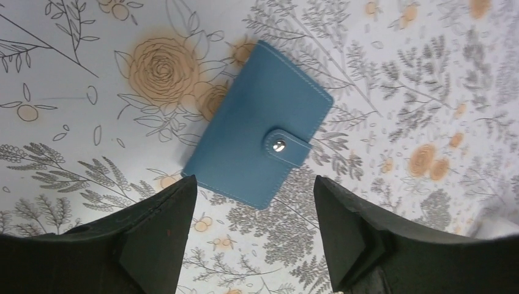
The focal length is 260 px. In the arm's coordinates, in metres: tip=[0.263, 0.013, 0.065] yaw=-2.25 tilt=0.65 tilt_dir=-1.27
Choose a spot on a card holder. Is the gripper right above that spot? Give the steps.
Card holder: at (254, 145)
Where the gripper would land: (235, 158)
Error right in the image ~ 0.014 m
Error up in the image ~ 0.009 m
Image right, in the arm's axes = (cos(yaw), sin(yaw)) = (cos(-2.25), sin(-2.25)) = (-0.628, -0.778)
Image up, in the arm's axes = (-sin(yaw), cos(yaw)) = (0.778, -0.628)
Move = error right * image right + error up * image up = 0.014 * (-0.628, -0.778) + 0.009 * (0.778, -0.628) = (-0.002, -0.017) m
Goal = tip + move = (0.263, 0.013) + (-0.002, -0.017) = (0.261, -0.004) m
Length of the move = sqrt((-0.002)**2 + (-0.017)**2) = 0.017 m
Lined up (within 0.02 m)? 0.017 < 0.02, so yes
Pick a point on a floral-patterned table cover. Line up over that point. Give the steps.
Floral-patterned table cover: at (119, 67)
Where the gripper would land: (235, 158)
Error right in the image ~ -0.064 m
Error up in the image ~ 0.062 m
Image right, in the arm's axes = (cos(yaw), sin(yaw)) = (cos(-2.25), sin(-2.25)) = (-0.628, -0.778)
Image up, in the arm's axes = (-sin(yaw), cos(yaw)) = (0.778, -0.628)
Move = error right * image right + error up * image up = -0.064 * (-0.628, -0.778) + 0.062 * (0.778, -0.628) = (0.088, 0.011) m
Goal = tip + move = (0.263, 0.013) + (0.088, 0.011) = (0.351, 0.024) m
Length of the move = sqrt(0.088**2 + 0.011**2) = 0.089 m
Already lined up (within 0.02 m)? 0.089 >= 0.02, so no
